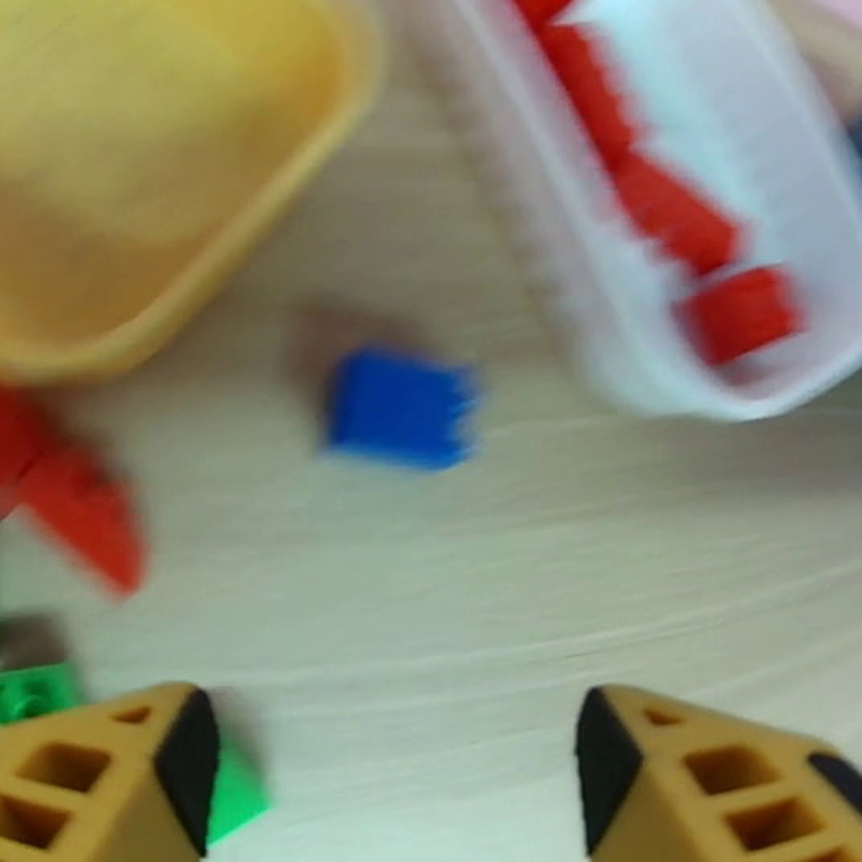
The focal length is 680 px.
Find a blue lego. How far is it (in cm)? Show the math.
Position in the image: (401, 409)
Endpoints: (333, 394), (464, 421)
Span in the image = √((464 - 333)² + (421 - 394)²) = 134 px
Real span ≈ 4.1 cm
Distance = focal length · real span / span in the image = 680 · 4.1 / 134 = 20.8 cm
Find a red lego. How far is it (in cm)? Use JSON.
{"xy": [740, 314], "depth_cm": 24.3}
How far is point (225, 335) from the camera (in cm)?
23.1
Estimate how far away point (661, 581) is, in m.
0.251
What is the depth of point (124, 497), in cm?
21.0
